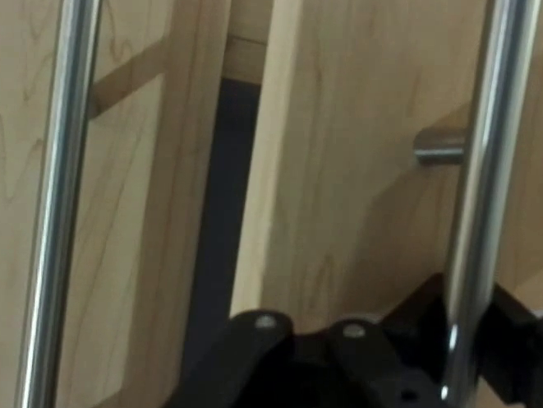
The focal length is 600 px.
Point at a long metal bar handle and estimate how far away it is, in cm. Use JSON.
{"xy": [512, 13], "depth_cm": 12.8}
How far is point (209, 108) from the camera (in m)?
0.232
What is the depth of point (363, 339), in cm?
12.2
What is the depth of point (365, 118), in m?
0.161
